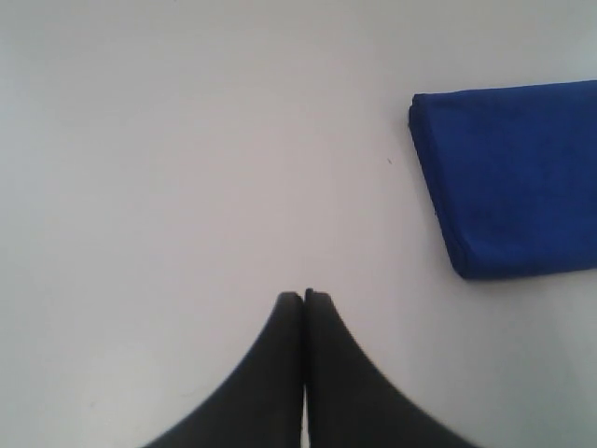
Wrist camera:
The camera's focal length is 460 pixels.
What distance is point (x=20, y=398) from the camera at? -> 29.6 centimeters
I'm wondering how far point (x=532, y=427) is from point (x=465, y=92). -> 26.9 centimeters
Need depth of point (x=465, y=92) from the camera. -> 41.5 centimeters
